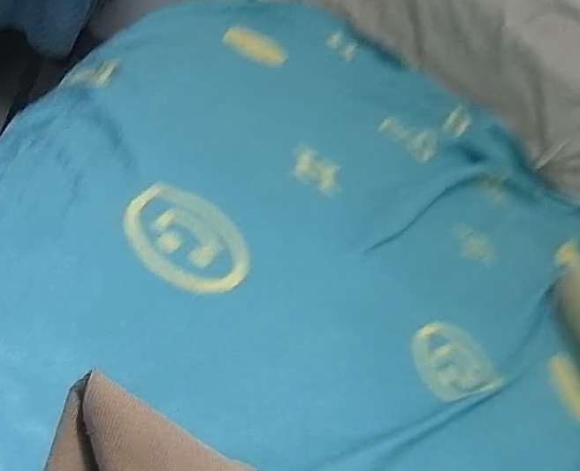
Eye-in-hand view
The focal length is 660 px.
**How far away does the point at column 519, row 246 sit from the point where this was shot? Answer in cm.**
70.4

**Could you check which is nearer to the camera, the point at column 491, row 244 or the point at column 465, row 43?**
point at column 491, row 244

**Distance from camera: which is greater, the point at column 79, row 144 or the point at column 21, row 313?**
point at column 79, row 144

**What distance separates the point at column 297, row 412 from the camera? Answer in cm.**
31.5

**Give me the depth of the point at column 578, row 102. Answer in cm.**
103.1

